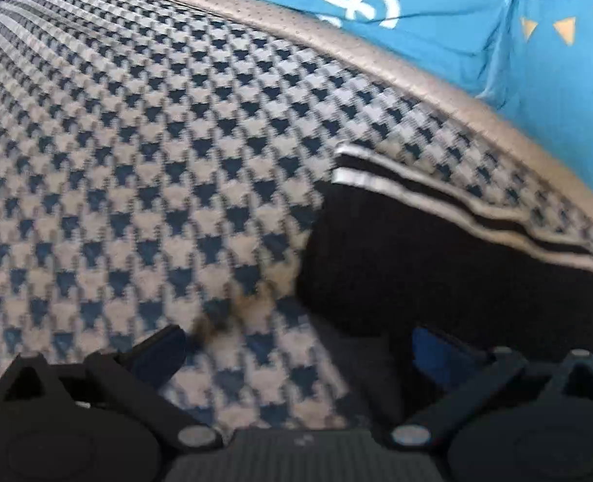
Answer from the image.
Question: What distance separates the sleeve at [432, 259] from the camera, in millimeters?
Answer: 187 mm

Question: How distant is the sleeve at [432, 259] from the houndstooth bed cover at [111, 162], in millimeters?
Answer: 198 mm

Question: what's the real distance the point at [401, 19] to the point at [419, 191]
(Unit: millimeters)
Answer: 160 mm

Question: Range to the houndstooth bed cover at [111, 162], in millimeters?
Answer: 201 mm

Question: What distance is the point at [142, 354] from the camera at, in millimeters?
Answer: 101 mm

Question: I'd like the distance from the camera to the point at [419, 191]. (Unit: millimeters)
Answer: 205 mm

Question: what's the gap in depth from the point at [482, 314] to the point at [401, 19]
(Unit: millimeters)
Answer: 75 mm

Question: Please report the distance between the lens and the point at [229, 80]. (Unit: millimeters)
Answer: 241 mm

